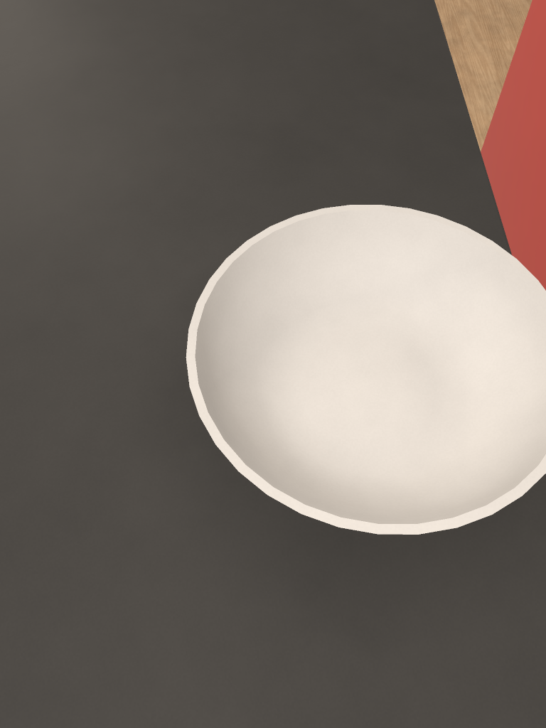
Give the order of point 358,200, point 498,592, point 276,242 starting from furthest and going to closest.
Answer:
1. point 358,200
2. point 276,242
3. point 498,592

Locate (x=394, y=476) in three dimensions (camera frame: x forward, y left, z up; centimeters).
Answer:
(21.9, -4.2, -3.9)

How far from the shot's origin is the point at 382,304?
256 mm

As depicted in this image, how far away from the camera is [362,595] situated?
0.667 ft

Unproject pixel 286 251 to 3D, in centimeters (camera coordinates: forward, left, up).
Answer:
(24.7, -0.5, 4.4)

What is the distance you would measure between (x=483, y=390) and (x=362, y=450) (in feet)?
0.167

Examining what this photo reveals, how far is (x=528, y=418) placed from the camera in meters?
0.214

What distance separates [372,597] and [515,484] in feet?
0.189

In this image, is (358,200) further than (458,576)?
Yes

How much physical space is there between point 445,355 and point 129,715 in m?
0.164

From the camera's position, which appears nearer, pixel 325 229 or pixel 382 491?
pixel 382 491

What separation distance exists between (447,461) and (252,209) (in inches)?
5.75

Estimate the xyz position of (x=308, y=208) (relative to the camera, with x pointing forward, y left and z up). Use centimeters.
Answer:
(29.3, -1.7, 7.2)

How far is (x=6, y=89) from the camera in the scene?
34.0cm

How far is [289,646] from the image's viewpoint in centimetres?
19.5

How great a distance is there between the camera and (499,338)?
237mm

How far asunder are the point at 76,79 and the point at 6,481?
0.757ft

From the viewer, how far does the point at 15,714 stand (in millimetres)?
186

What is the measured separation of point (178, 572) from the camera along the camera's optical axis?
20.7 centimetres

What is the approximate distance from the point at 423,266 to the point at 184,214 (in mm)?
112

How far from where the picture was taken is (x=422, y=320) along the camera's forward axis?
9.94 inches

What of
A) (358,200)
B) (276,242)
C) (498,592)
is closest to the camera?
(498,592)
